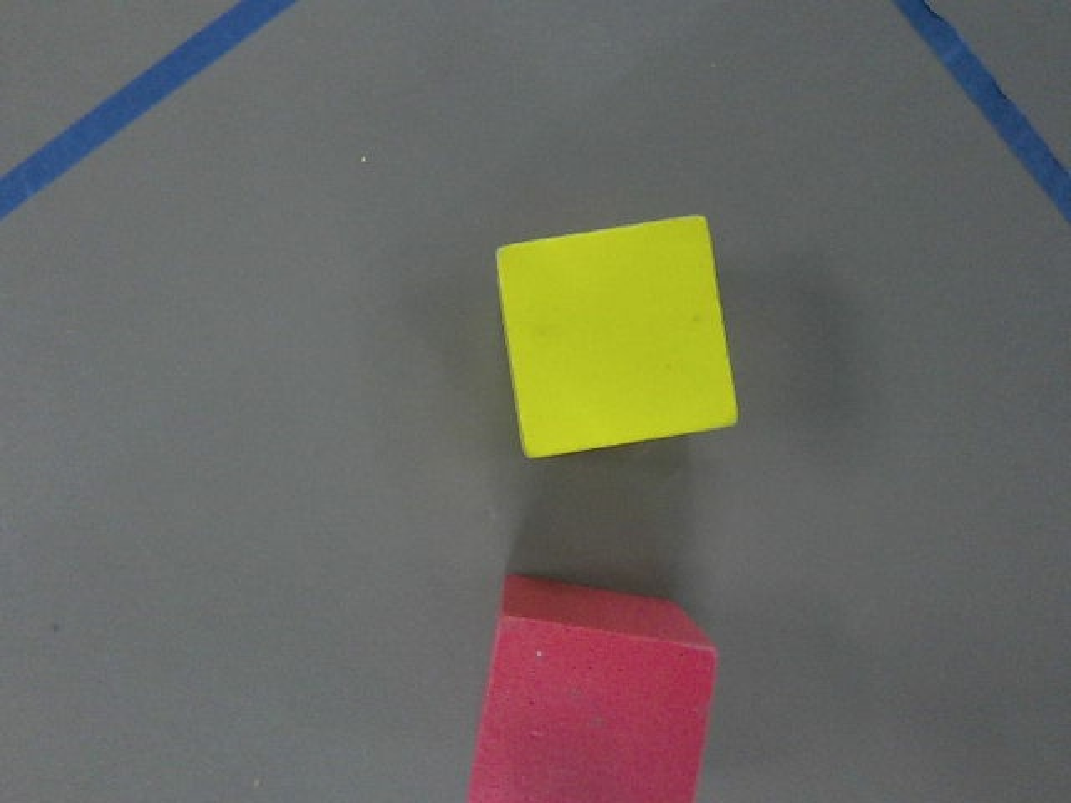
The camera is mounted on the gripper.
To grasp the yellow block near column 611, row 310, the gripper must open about 4.9 cm.
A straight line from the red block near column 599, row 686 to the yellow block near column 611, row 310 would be 8.6 cm long.
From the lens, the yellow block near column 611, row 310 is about 17.6 cm away.
